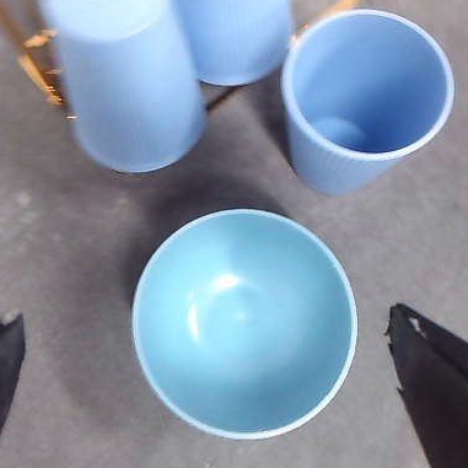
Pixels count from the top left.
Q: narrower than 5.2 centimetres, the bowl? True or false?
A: false
